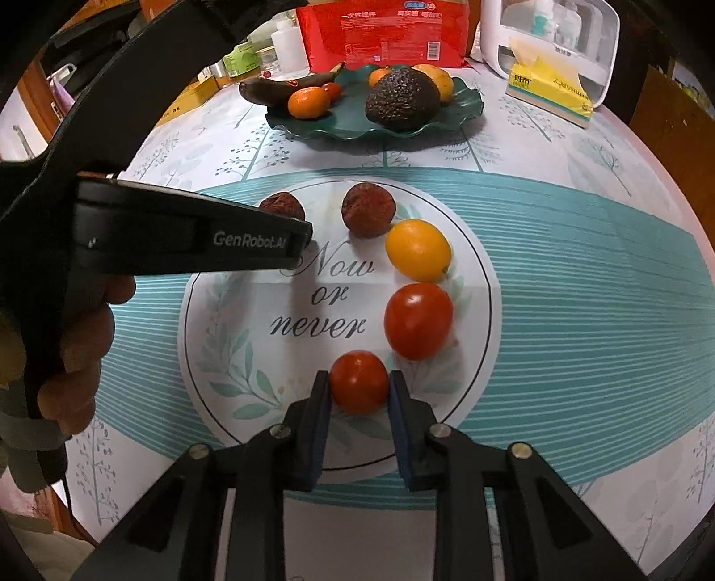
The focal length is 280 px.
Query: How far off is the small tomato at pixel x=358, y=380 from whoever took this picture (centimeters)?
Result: 10.8 cm
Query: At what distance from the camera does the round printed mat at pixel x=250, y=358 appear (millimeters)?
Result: 142 mm
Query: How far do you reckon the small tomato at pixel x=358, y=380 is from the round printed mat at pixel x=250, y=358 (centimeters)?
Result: 6.9 cm
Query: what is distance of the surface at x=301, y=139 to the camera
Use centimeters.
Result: 23.4 cm
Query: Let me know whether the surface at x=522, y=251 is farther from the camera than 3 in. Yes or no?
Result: Yes
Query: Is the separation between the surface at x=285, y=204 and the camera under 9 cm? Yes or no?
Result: No
